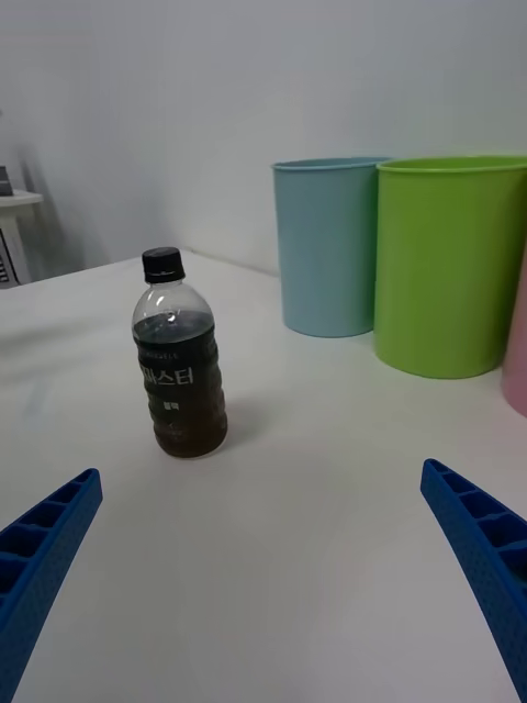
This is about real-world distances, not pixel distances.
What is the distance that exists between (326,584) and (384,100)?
0.588 m

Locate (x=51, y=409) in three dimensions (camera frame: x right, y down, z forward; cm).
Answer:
(-23.5, 6.2, 48.6)

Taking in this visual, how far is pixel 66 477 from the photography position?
15.05 inches

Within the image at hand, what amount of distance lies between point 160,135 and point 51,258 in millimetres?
1417

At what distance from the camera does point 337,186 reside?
0.509 meters

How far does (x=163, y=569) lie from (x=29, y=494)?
0.499 ft

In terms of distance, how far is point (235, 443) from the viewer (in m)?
0.412

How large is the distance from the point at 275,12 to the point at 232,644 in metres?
0.805

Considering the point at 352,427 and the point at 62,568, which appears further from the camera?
the point at 352,427

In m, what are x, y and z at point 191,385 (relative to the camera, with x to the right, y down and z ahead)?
(-0.056, 0.025, 0.359)

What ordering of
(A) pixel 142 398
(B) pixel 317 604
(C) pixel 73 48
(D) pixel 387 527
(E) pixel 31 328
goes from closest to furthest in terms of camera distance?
(B) pixel 317 604
(D) pixel 387 527
(A) pixel 142 398
(E) pixel 31 328
(C) pixel 73 48

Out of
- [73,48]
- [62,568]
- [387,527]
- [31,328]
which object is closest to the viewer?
[62,568]

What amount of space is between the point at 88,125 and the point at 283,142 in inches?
34.05

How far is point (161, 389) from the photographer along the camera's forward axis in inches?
14.14

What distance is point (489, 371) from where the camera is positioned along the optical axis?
49.7cm

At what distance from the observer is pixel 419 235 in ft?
1.424

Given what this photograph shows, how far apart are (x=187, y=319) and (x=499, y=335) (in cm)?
34.8

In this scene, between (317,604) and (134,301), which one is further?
(134,301)

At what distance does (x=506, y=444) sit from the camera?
1.260 ft

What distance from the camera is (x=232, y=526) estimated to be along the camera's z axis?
1.059 feet

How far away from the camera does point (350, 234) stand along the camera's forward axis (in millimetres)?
535

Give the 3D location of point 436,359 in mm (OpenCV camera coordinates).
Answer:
(198, 6, 482)
